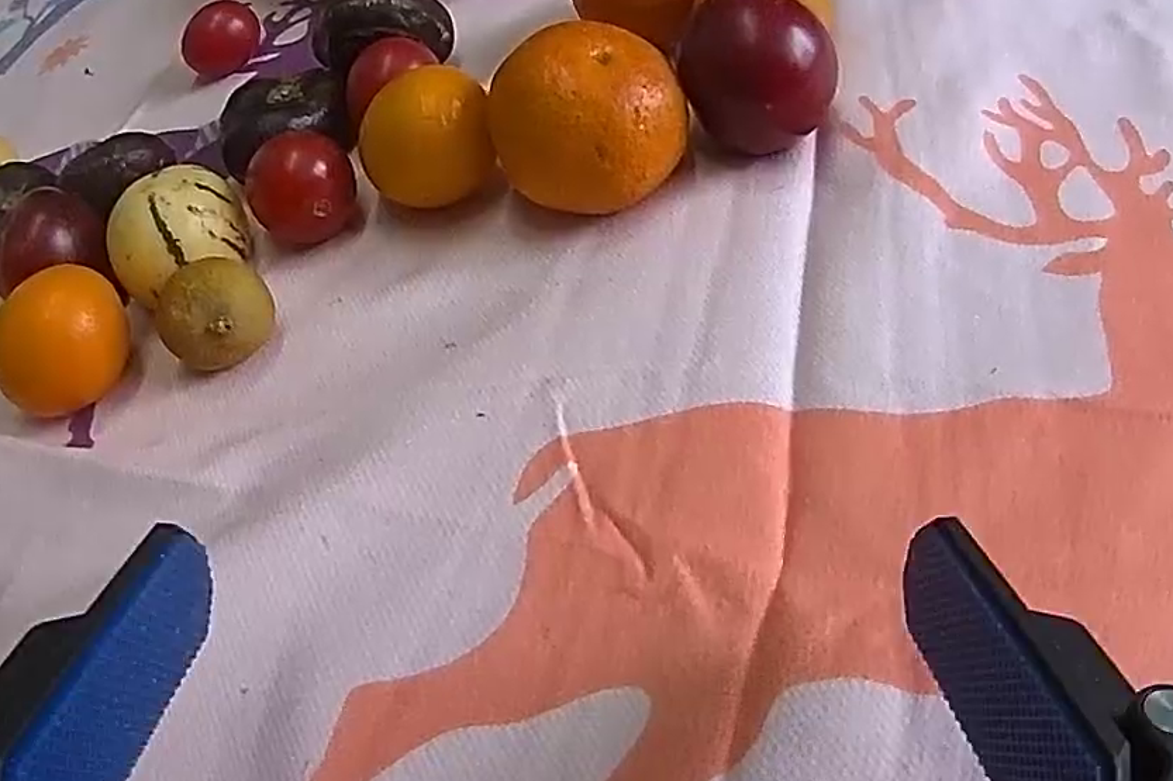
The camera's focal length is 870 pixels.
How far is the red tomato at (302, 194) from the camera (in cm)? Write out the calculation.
Physical span ≈ 3.0 cm
Edge pixels: (287, 132), (315, 244)
Apparent span = √((315 − 287)² + (244 − 132)²) = 115 px
Distance = focal length × physical span ÷ apparent span = 870 × 3.0 ÷ 115 = 22.7 cm
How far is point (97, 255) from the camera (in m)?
0.215
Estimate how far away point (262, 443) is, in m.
0.178
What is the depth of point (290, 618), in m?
0.143
